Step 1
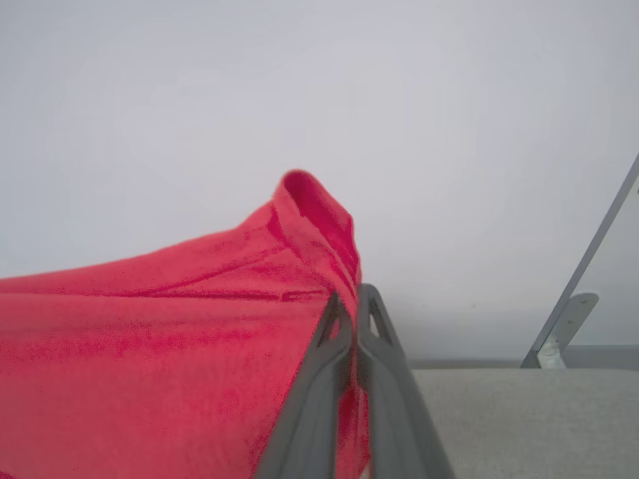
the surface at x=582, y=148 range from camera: 261mm.
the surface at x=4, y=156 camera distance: 328mm.
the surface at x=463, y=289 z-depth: 370mm.
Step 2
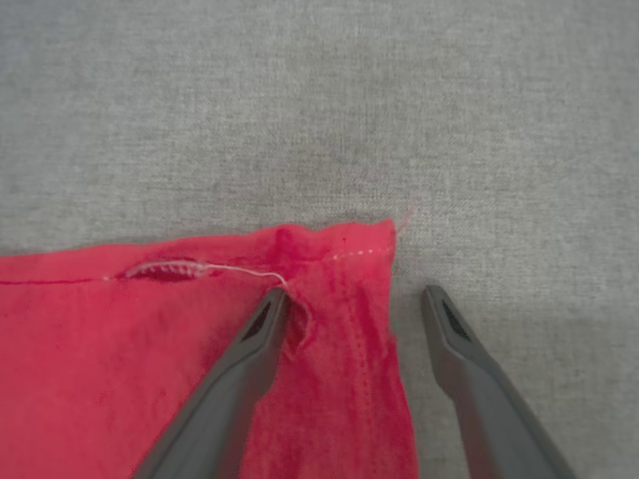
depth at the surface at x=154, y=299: 99mm.
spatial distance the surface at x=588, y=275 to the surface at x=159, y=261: 137mm.
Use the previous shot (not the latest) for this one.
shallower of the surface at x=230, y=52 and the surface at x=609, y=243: The surface at x=230, y=52.
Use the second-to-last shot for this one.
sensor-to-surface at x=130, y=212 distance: 340mm.
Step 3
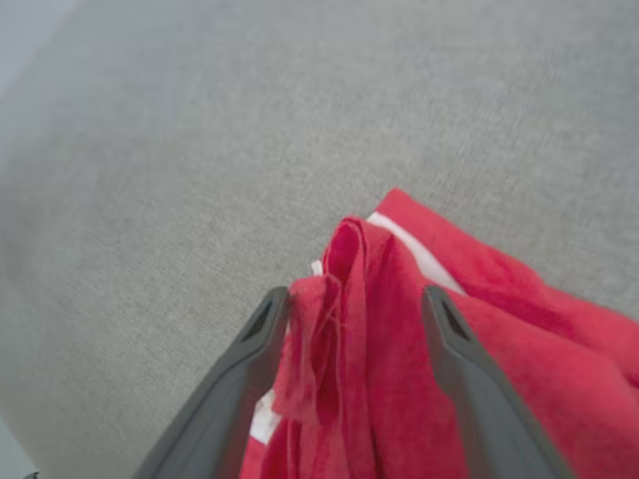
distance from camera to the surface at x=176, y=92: 260mm.
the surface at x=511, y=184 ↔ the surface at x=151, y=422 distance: 220mm.
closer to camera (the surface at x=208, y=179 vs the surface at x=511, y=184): The surface at x=511, y=184.
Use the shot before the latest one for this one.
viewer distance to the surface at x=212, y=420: 63mm.
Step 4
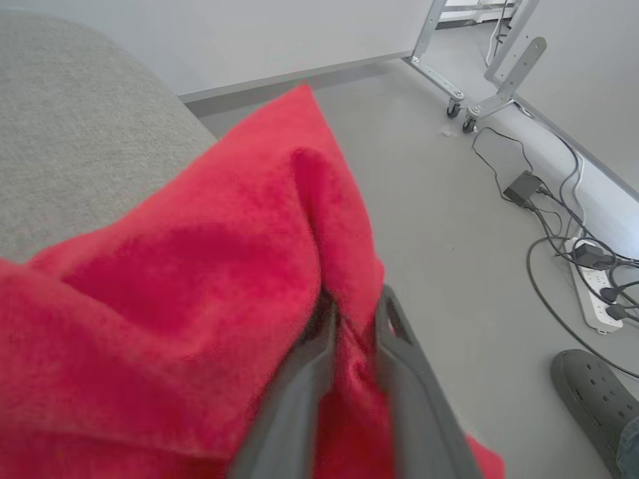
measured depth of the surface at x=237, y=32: 568mm.
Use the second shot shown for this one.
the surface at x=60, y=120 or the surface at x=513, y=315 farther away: The surface at x=60, y=120.
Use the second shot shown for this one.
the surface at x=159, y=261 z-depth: 101mm.
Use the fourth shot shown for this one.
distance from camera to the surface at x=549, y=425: 412mm.
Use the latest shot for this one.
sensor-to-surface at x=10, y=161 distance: 197mm.
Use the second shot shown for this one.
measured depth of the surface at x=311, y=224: 107mm.
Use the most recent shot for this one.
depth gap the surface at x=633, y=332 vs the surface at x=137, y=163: 300mm.
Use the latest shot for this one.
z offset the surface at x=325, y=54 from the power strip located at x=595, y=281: 167mm.
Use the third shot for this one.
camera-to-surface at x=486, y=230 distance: 144mm.
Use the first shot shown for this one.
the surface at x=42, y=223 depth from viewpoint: 358mm.
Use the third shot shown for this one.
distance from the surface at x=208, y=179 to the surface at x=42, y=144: 209mm.
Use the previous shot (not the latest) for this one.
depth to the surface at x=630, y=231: 125mm.
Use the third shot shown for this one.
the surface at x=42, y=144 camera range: 308mm.
